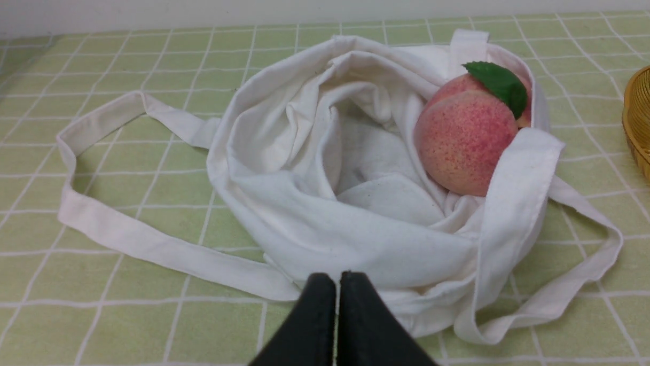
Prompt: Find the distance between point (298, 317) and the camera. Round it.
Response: 9 cm.

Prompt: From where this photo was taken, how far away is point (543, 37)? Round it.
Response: 51 cm.

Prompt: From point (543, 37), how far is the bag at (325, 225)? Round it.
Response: 40 cm.

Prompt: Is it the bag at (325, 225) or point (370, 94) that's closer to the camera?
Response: The bag at (325, 225).

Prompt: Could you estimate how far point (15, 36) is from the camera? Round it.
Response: 57 cm.

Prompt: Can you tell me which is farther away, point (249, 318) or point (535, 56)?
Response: Point (535, 56).

